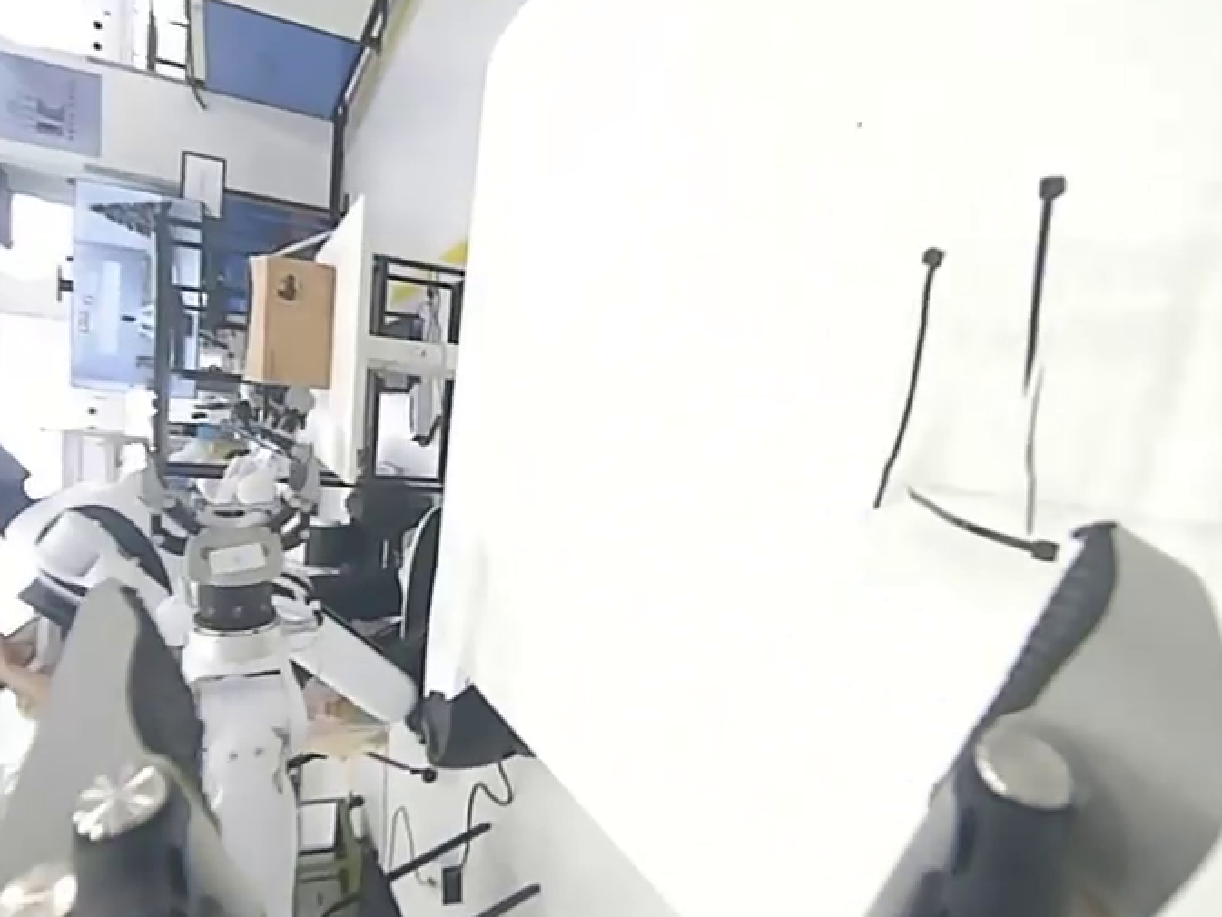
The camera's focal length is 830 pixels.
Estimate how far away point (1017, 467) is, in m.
0.251
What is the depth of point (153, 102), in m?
4.804
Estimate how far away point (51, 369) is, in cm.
525.1
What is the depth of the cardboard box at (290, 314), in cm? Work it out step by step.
Physical size ≈ 28.9 cm
Edges: (285, 383), (296, 256)
Size in the image = √((296 − 285)² + (383 − 256)²) = 127 px
Depth = focal length × physical size / size in the image = 830 × 28.9 / 127 = 188.9 cm
